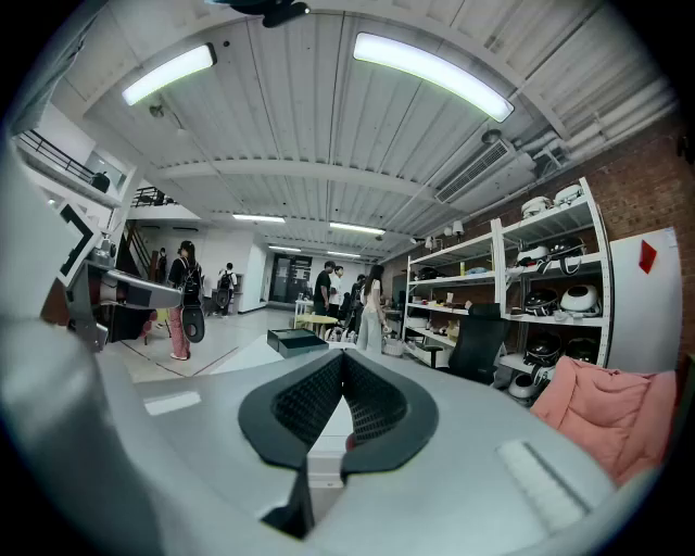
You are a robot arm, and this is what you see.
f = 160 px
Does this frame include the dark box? Yes
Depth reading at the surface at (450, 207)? Estimated at 2.81 m.
